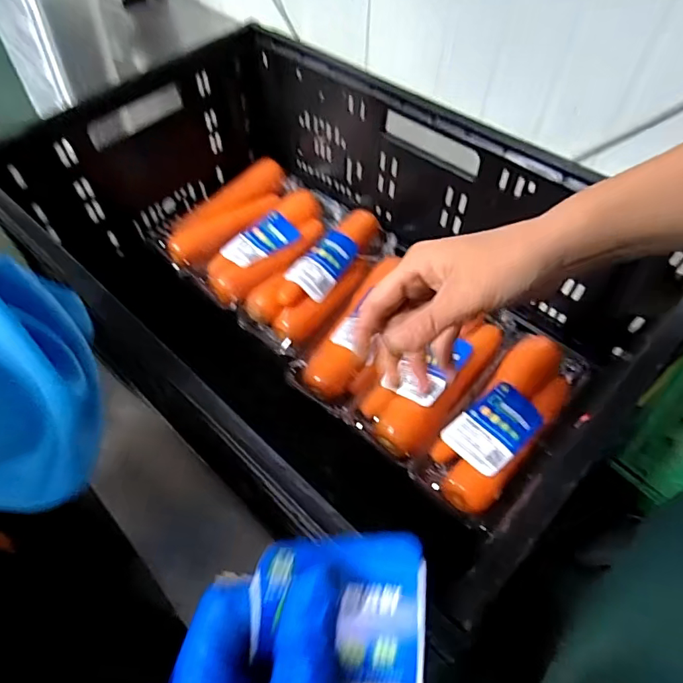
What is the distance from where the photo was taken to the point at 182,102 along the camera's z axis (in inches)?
24.24

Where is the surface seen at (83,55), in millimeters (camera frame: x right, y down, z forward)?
(-381, -422, 705)

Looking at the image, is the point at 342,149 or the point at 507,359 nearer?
the point at 507,359

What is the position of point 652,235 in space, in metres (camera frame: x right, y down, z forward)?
(0.175, -0.060, 0.288)

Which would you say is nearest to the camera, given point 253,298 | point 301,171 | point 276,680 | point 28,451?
point 276,680

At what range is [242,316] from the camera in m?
0.617

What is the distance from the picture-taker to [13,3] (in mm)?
673

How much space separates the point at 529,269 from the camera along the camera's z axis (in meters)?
0.285

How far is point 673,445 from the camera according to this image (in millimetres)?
537

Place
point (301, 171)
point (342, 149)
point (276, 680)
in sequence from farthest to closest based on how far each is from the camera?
point (301, 171) > point (342, 149) > point (276, 680)

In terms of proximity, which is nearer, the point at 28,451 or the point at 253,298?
the point at 28,451

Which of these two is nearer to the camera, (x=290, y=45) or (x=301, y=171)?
(x=290, y=45)

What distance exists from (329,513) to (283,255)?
42.5 cm

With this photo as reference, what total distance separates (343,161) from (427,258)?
424 mm

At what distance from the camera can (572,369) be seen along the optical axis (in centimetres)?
57.0

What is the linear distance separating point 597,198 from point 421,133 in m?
0.305

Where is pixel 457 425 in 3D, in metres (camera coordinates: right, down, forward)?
(0.117, 0.085, 0.503)

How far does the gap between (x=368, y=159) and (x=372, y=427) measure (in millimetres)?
341

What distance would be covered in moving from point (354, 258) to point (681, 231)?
0.381 metres

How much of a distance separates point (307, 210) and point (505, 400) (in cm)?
36.6

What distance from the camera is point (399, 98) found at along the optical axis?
544 mm

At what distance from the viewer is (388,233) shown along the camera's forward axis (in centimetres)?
68.1

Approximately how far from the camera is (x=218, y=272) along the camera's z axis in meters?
0.627
